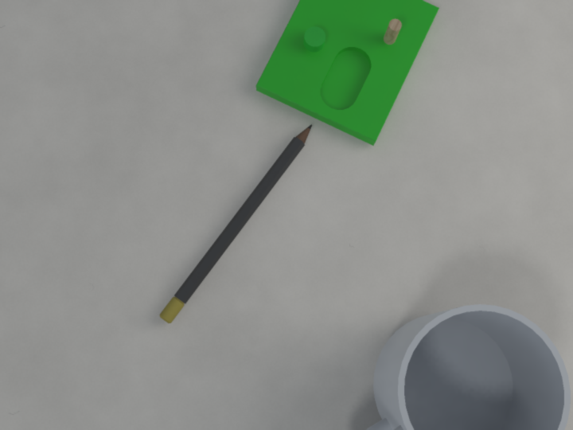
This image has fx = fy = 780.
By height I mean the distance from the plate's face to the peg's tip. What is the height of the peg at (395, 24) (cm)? 2.0
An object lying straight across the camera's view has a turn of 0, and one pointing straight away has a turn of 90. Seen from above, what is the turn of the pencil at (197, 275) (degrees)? 54
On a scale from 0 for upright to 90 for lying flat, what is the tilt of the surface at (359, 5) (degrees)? 90
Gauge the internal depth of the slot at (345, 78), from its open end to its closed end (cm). 0.5
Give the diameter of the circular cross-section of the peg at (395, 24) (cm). 0.7
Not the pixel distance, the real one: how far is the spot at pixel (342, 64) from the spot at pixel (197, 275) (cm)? 15.2
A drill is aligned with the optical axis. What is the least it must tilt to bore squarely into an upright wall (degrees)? 80
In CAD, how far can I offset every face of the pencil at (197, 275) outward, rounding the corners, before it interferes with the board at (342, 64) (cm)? 0.6
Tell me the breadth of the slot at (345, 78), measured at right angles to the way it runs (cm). 2.2
